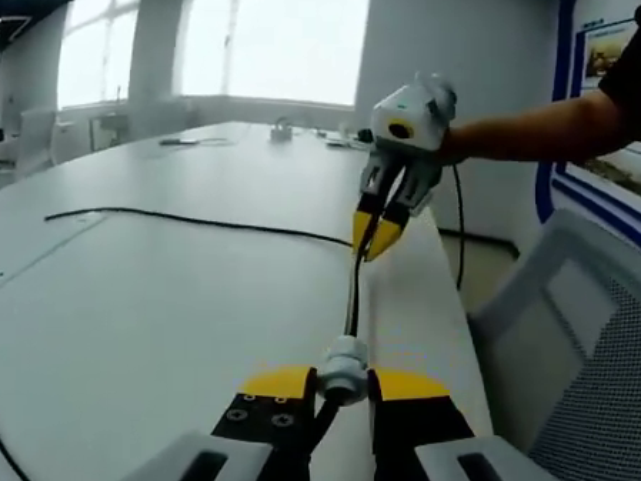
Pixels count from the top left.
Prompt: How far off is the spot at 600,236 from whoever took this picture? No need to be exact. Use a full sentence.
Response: From the lens, the spot at 600,236 is about 18 cm away.

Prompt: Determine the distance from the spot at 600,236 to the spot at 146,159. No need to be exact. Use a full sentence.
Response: The spot at 600,236 and the spot at 146,159 sit about 108 cm from each other.

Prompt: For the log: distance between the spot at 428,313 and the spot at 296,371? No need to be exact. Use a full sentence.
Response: Measured in 3D, the distance from the spot at 428,313 to the spot at 296,371 is 25 cm.

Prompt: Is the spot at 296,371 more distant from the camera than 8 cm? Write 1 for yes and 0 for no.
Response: 1

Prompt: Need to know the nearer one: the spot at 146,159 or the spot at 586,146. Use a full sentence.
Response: Of the spot at 146,159 and the spot at 586,146, the shallower in depth is the spot at 586,146.

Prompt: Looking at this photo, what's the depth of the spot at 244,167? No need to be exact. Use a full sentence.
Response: From the viewpoint of this photo, the spot at 244,167 is 80 cm away.

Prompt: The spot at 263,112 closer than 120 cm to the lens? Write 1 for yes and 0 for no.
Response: 0

